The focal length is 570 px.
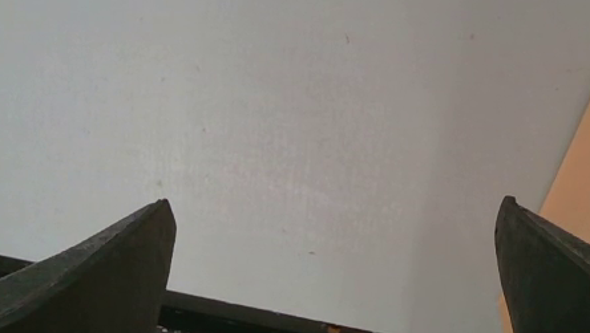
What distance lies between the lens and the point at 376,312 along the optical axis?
0.42 meters

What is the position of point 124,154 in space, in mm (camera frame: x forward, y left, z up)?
(415, 120, 9)

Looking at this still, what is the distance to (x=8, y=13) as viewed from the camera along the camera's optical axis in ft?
1.30

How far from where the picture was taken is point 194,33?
373 mm

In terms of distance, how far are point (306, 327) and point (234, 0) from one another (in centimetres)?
24.4

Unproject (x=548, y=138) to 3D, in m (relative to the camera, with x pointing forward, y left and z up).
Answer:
(0.349, -0.160, 0.018)

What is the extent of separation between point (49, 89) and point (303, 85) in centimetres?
18.0

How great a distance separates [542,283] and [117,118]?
0.35 metres

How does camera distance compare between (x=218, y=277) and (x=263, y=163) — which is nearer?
(x=263, y=163)

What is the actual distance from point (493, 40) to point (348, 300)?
0.688 feet

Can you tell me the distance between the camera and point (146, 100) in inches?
15.62

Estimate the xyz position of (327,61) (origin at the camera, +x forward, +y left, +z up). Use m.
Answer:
(0.361, -0.021, 0.067)

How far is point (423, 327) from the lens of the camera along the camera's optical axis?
1.364 feet

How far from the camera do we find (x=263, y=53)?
0.37 metres

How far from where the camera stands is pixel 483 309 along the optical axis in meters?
0.40

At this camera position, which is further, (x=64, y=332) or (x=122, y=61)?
(x=122, y=61)

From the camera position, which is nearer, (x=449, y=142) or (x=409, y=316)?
(x=449, y=142)

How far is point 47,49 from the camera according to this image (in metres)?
0.40

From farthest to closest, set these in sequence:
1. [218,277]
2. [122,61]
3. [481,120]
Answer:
1. [218,277]
2. [122,61]
3. [481,120]

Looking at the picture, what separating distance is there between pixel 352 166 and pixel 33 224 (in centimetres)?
25.2

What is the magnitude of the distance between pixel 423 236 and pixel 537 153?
0.09 meters

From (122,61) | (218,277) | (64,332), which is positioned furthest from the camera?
(218,277)

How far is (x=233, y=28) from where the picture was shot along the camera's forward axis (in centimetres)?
36.7
